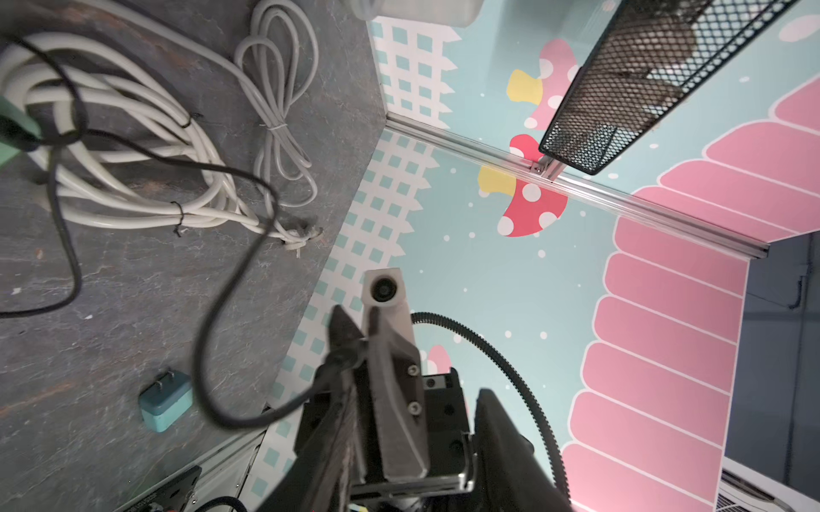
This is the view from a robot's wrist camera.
left/right distance from the fingertips to the teal charger adapter near (166, 399)
Answer in mm.
Answer:
Left by 266 mm.
How much further along its pointing direction must the tool tip go to reach the level of the teal charger adapter near (166, 399), in mm?
Answer:
144 mm.
